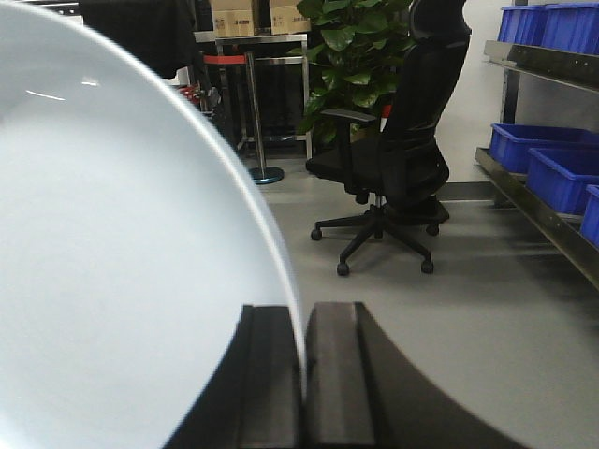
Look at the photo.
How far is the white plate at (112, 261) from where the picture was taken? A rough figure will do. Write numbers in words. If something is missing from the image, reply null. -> Fifteen centimetres
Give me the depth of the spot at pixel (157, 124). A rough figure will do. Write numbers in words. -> Thirteen centimetres
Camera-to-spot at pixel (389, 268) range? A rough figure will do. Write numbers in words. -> Two hundred twelve centimetres
